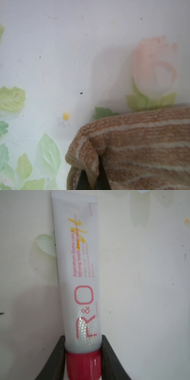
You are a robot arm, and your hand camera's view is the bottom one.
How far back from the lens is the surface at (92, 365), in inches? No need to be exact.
about 3 inches
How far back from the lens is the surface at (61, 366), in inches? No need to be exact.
about 3 inches
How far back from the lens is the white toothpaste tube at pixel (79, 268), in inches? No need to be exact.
about 3 inches
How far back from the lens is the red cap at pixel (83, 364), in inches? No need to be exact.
about 3 inches
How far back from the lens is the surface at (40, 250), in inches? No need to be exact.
about 4 inches
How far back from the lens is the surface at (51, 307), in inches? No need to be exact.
about 4 inches
